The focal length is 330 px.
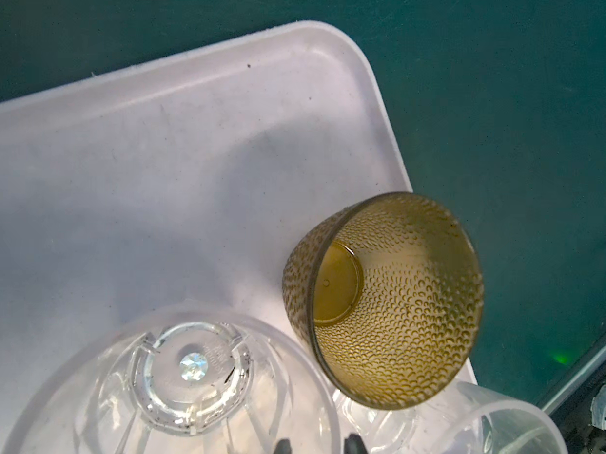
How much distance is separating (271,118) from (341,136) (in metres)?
0.041

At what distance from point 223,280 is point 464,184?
171 mm

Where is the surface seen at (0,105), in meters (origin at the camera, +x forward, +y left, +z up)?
(0.148, 0.125, 0.046)

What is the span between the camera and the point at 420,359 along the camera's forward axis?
135mm

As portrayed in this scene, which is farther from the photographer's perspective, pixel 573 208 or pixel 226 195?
pixel 573 208

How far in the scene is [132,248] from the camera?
0.159 m

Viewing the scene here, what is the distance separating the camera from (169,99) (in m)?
0.168

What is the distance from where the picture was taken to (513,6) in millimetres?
246

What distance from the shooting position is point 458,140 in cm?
22.5

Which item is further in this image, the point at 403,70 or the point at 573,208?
the point at 573,208

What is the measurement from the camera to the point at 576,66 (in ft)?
0.871

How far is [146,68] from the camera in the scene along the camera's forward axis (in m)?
0.165

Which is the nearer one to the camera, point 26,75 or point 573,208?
point 26,75

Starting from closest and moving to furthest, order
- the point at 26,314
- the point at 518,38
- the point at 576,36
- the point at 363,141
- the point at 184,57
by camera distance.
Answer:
the point at 26,314
the point at 184,57
the point at 363,141
the point at 518,38
the point at 576,36

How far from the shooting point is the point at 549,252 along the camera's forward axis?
0.820ft

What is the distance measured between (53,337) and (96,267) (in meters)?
0.034

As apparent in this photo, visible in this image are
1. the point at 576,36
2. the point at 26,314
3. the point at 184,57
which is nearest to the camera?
the point at 26,314

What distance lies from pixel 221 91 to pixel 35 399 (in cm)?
15.6

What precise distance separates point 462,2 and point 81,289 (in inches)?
10.93

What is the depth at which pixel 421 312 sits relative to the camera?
0.482 ft

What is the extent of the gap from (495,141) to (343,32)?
128 mm

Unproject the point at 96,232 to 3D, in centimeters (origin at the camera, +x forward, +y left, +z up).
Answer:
(15.4, 9.4, -0.3)

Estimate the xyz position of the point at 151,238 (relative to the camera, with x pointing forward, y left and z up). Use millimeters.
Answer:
(161, 73, -6)
